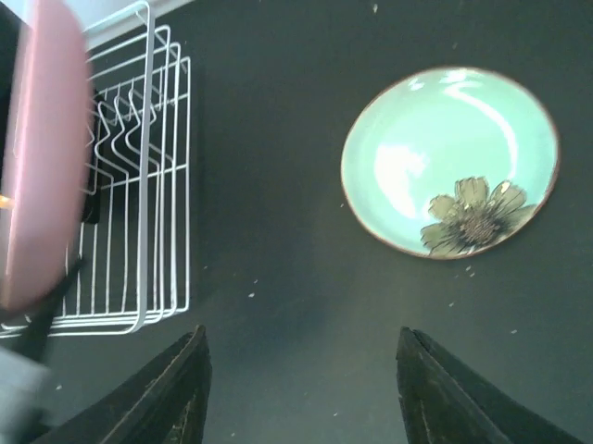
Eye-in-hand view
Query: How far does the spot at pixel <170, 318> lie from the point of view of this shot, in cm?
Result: 48.7
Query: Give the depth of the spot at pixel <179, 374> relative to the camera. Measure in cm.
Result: 7.3
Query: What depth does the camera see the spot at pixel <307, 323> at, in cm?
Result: 40.9
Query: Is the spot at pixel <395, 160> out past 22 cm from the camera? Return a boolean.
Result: True
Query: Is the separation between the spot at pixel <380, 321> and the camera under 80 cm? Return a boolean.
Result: True
